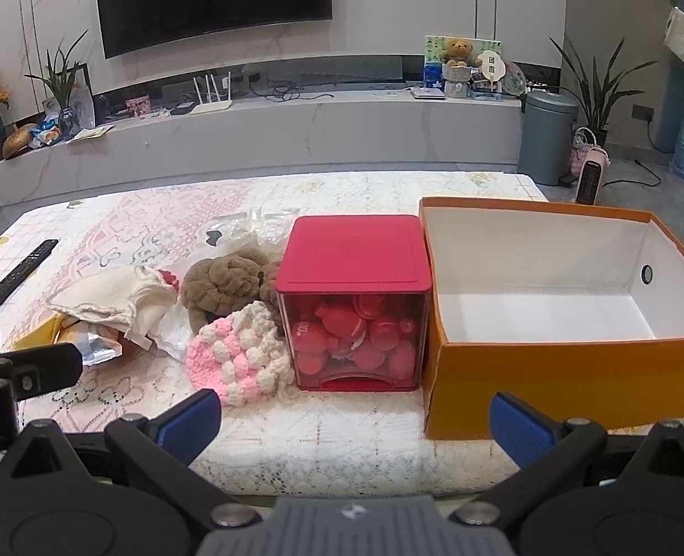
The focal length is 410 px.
camera proximity the surface at x=17, y=325 vs the surface at x=558, y=190: the surface at x=17, y=325
camera proximity the surface at x=632, y=258 vs the surface at x=470, y=167: the surface at x=632, y=258
camera proximity the surface at x=500, y=223 vs the surface at x=39, y=109: the surface at x=500, y=223
camera depth of the surface at x=297, y=85: 1.91 metres
